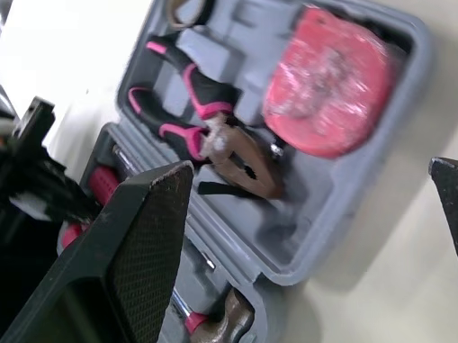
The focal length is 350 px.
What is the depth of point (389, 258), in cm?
12.6
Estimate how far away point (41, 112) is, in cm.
26.1
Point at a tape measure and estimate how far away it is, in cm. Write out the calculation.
Pixel: (328, 92)
Edge pixels: (301, 150), (359, 25)
Apparent size = √((359 − 301)² + (150 − 25)²) = 138 px
True size ≈ 5.4 cm
Distance from the camera = focal length × true size ÷ apparent size = 350 × 5.4 ÷ 138 = 13.7 cm
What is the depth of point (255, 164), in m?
0.165
